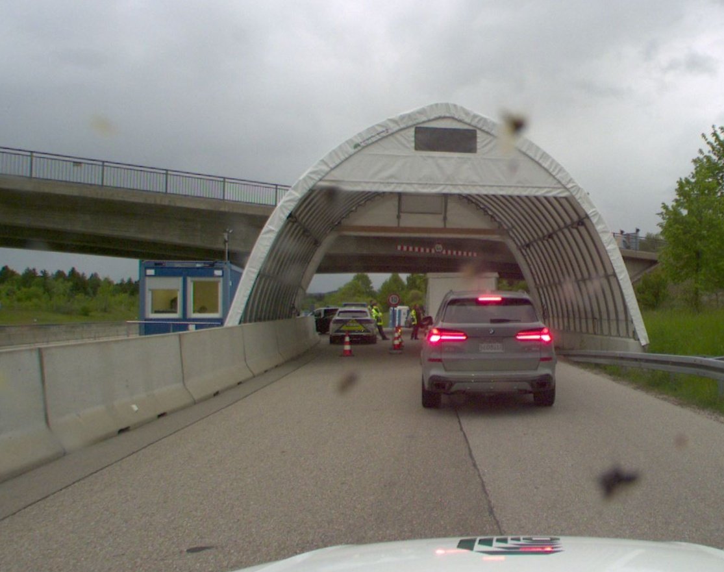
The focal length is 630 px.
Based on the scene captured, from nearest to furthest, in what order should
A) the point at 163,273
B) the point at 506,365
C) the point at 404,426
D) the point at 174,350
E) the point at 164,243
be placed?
the point at 404,426 → the point at 506,365 → the point at 174,350 → the point at 163,273 → the point at 164,243

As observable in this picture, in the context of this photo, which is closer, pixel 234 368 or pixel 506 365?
pixel 506 365

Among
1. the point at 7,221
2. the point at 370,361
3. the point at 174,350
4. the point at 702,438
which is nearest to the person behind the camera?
the point at 702,438

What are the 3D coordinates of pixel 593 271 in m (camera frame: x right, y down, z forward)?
(7.19, -0.45, 18.44)

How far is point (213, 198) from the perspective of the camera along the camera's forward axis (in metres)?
32.1

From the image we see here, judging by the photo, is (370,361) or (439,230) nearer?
(370,361)

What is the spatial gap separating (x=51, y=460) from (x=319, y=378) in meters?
6.83

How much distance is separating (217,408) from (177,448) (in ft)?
9.67

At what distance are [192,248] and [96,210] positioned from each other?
23.7 feet

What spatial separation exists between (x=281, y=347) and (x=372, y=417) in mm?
10099

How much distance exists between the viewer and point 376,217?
1032 inches

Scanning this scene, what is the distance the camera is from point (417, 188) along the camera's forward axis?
16.2 metres

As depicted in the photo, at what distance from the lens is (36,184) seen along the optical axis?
29352 millimetres

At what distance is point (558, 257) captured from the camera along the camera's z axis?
70.7 ft

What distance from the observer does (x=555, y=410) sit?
856 centimetres

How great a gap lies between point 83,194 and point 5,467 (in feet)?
83.4

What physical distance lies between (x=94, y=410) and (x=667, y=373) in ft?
30.2

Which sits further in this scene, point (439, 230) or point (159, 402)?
point (439, 230)

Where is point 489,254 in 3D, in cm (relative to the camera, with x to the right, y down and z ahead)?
(875, -212, 4123)

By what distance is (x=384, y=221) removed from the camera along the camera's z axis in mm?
26266

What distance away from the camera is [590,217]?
15955 mm

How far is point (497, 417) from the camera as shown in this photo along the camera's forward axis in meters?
8.22

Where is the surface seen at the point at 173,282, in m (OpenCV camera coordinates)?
(-5.19, -0.08, 20.10)
